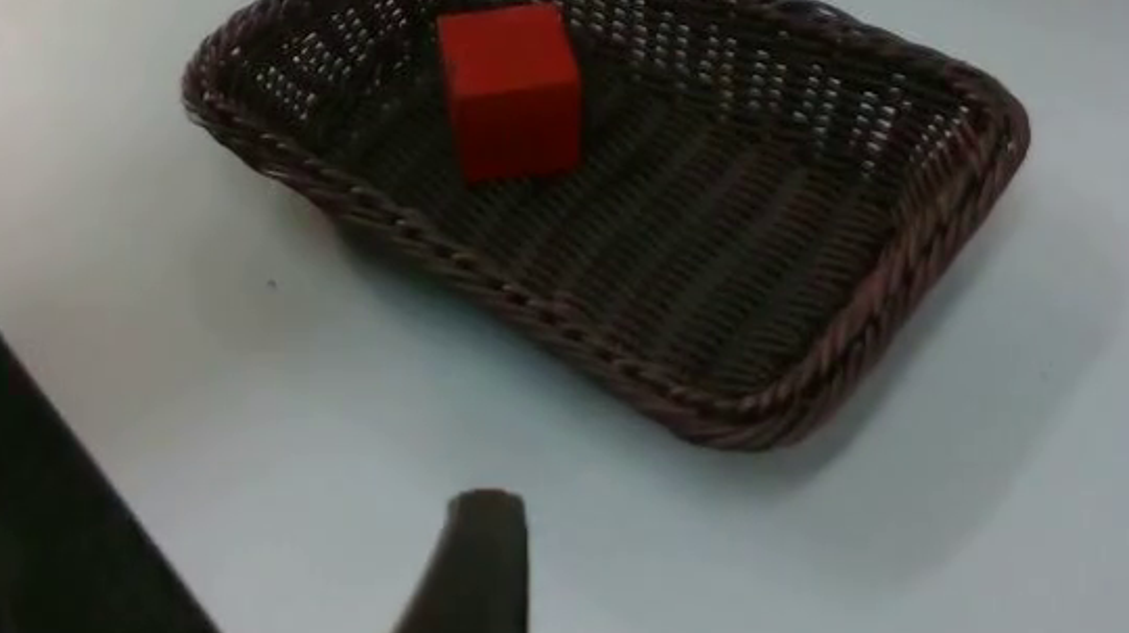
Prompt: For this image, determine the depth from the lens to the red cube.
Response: approximately 49.4 cm

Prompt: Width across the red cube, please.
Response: approximately 5.1 cm

